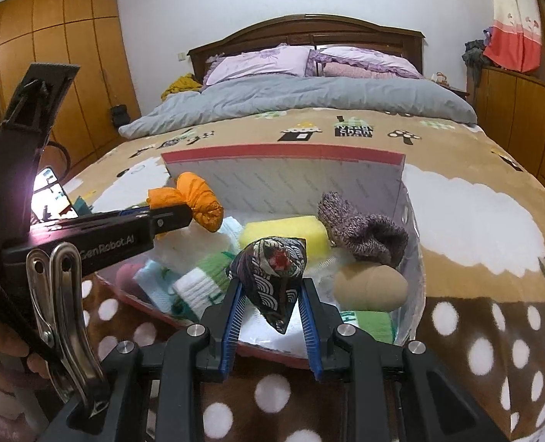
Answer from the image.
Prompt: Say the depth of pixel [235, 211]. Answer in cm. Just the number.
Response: 29.9

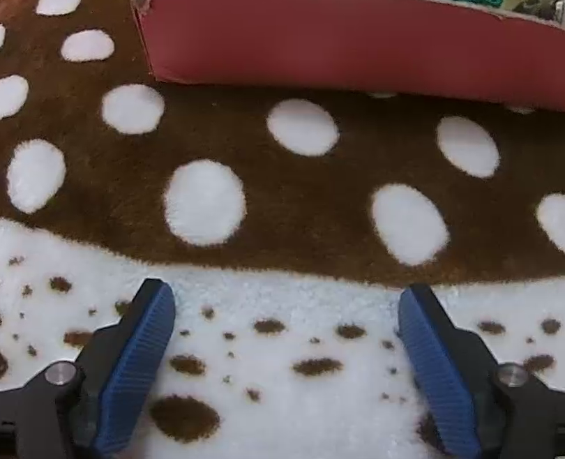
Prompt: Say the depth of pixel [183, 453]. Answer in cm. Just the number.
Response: 9.2

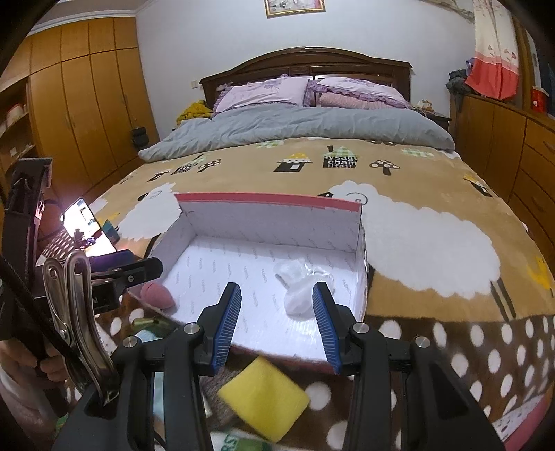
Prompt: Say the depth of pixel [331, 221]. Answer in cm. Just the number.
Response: 25.1

